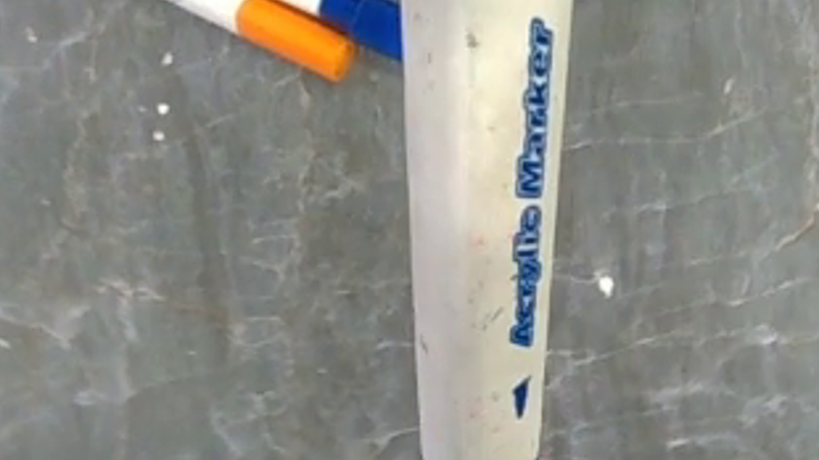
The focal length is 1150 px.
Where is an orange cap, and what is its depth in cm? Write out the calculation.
Position in the image: (278, 30)
Edge pixels: (239, 8), (350, 64)
Span in the image = sqrt((350 - 239)^2 + (64 - 8)^2) = 124 px
True span ≈ 3.2 cm
Depth = focal length * true span / span in the image = 1150 * 3.2 / 124 = 29.7 cm
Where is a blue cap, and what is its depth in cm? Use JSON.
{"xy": [357, 11], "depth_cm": 29.0}
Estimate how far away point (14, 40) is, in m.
0.322
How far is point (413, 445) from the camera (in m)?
0.315
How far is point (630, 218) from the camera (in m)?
0.295
